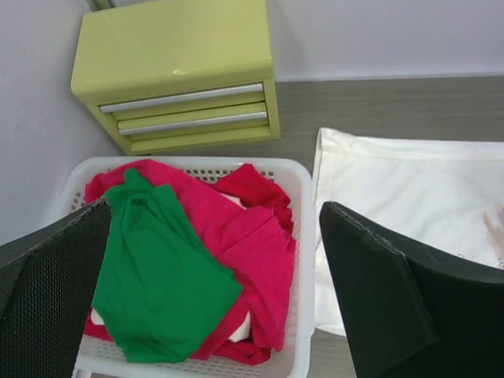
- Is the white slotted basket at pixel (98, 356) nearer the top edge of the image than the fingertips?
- No.
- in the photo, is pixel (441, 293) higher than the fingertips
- No.
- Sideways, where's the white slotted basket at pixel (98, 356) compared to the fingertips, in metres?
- 0.139 metres left.
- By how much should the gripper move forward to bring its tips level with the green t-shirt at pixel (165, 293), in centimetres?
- ~6.3 centimetres.
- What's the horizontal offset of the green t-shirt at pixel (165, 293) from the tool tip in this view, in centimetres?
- 6.6 centimetres left.
